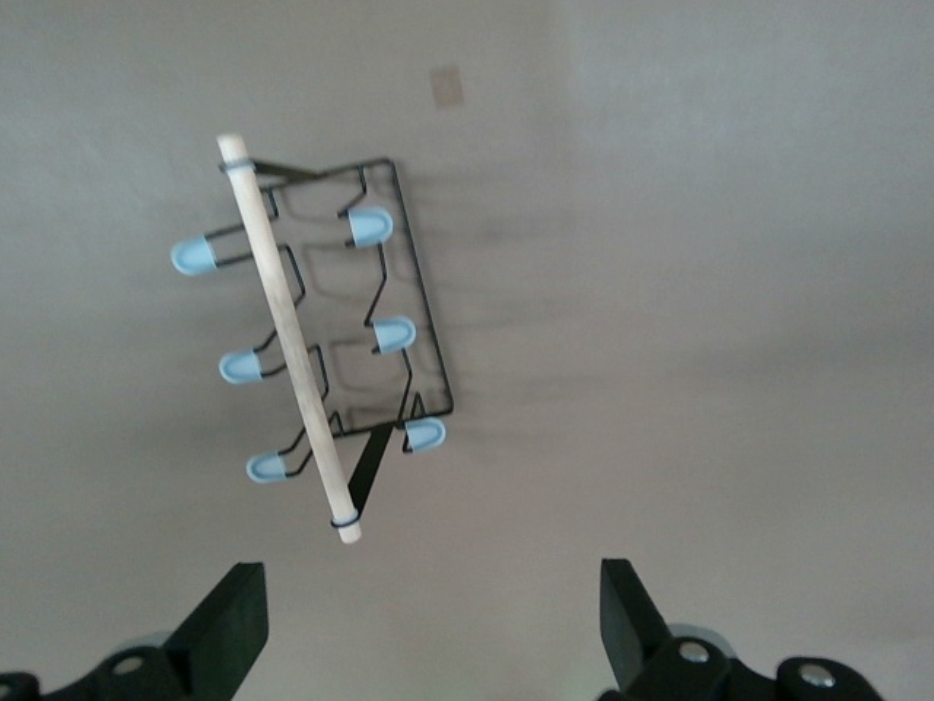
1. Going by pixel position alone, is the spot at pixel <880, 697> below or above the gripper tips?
below
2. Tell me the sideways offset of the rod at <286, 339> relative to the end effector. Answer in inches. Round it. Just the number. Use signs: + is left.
4
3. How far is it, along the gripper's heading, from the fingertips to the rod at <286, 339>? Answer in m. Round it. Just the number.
0.15
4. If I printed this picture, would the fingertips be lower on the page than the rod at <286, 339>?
yes
